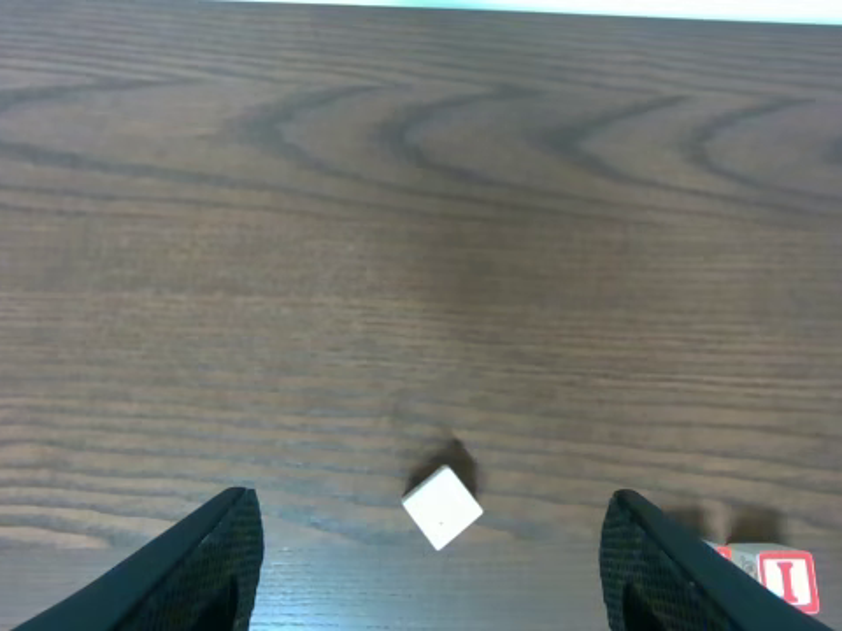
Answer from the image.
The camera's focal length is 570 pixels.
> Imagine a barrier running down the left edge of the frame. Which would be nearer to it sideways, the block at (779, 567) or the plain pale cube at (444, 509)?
the plain pale cube
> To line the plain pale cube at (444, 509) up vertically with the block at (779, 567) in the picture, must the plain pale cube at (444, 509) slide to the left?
no
